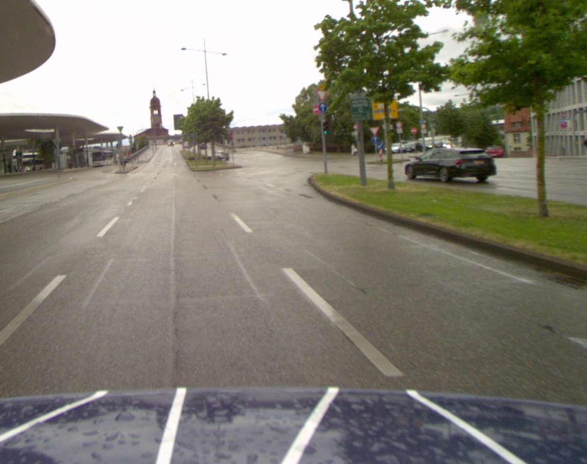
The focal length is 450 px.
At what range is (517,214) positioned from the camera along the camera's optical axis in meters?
11.4

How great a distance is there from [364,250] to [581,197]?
10.3 m

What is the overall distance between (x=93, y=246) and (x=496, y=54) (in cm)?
807

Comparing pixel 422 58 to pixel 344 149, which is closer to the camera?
pixel 422 58

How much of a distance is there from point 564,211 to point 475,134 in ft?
173

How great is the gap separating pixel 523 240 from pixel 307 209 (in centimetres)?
632

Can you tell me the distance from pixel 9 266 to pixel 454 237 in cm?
750

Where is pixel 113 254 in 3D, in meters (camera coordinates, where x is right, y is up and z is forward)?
(-3.19, -0.45, 7.61)

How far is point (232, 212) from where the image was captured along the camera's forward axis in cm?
1318

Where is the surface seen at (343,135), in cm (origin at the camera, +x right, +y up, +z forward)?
(682, 1455, 6951)

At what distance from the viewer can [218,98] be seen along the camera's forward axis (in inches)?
1679

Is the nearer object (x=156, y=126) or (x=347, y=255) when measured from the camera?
(x=347, y=255)

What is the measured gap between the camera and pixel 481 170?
62.3ft

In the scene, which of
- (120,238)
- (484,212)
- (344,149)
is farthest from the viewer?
(344,149)

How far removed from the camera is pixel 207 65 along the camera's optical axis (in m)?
44.6

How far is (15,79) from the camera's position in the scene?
27535 mm

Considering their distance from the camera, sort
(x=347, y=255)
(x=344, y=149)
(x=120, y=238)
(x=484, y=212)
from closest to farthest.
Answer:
(x=347, y=255)
(x=120, y=238)
(x=484, y=212)
(x=344, y=149)

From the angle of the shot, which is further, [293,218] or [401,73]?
[401,73]

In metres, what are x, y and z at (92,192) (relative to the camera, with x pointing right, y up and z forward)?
(-9.73, 1.76, 20.24)

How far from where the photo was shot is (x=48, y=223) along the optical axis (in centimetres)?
1090

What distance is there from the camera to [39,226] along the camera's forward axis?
10637mm

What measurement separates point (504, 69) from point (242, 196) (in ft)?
34.9

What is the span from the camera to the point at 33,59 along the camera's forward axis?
22205 millimetres
